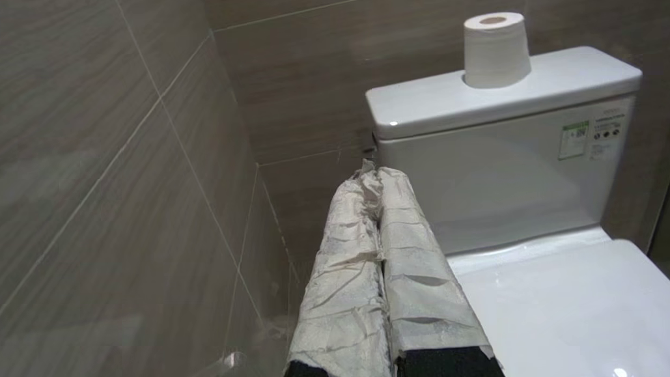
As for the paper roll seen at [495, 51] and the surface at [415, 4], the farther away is the surface at [415, 4].
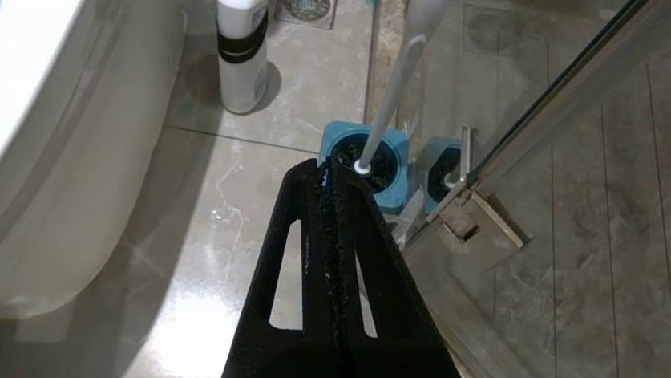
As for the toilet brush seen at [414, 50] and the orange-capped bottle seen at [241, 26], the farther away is the orange-capped bottle.
